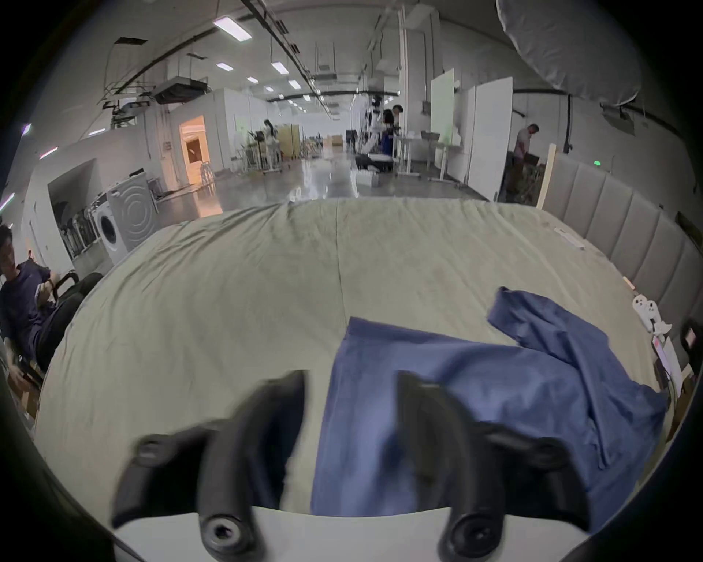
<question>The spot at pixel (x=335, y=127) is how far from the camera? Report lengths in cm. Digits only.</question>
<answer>537</answer>
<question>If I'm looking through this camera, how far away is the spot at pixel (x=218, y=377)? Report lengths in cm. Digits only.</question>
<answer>20</answer>
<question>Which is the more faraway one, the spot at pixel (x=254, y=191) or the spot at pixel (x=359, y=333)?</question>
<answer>spot at pixel (x=254, y=191)</answer>
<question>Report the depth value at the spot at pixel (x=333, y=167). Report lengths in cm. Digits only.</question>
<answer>426</answer>
